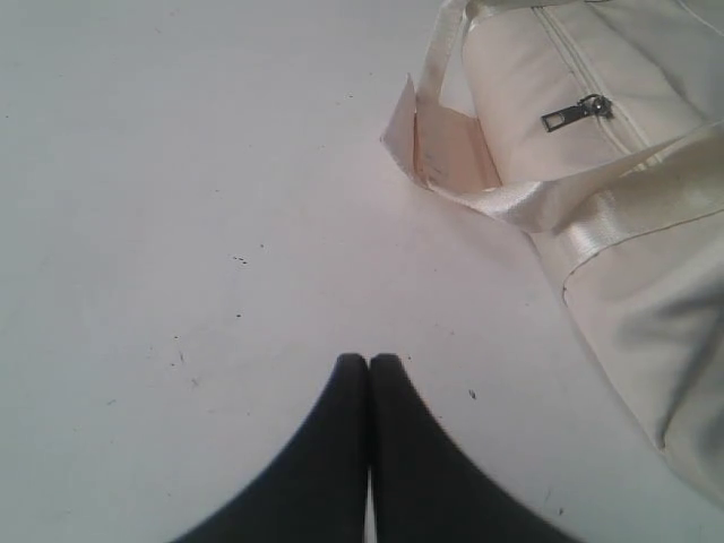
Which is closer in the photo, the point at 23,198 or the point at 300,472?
the point at 300,472

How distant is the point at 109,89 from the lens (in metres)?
0.37

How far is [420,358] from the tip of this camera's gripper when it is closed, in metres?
0.12

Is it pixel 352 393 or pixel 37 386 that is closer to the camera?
pixel 352 393

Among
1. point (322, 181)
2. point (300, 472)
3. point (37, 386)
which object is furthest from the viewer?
point (322, 181)

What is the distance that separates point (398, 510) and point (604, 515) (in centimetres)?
16.2

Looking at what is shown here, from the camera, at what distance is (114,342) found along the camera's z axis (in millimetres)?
238

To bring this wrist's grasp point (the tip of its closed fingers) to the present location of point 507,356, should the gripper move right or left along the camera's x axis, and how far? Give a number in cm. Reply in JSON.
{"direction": "right", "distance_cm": 6.1}

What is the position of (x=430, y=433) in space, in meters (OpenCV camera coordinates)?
(0.011, 0.028, 0.084)

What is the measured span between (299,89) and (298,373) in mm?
219

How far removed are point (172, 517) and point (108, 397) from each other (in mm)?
57

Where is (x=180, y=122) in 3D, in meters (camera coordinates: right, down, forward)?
(-0.113, -0.078, 0.351)

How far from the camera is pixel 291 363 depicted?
0.23 m

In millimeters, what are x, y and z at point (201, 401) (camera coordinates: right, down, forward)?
(-62, 61, 221)

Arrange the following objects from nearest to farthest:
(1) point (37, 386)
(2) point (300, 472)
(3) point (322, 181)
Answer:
(2) point (300, 472) < (1) point (37, 386) < (3) point (322, 181)

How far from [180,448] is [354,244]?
123 millimetres

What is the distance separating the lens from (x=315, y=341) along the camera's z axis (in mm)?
242

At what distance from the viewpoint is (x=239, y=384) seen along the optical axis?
0.23 meters

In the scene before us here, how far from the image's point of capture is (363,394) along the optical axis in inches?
3.79

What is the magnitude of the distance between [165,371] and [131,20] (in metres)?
0.32

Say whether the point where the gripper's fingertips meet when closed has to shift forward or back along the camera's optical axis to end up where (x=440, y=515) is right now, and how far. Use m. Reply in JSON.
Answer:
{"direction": "back", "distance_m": 0.056}

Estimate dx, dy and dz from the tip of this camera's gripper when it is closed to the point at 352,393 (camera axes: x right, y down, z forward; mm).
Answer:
(-3, -7, -23)

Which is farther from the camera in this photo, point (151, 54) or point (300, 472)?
point (151, 54)

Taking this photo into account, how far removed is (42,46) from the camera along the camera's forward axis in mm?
402

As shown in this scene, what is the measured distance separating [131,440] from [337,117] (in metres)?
0.23

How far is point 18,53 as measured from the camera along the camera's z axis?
1.291ft

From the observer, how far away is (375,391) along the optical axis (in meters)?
0.10
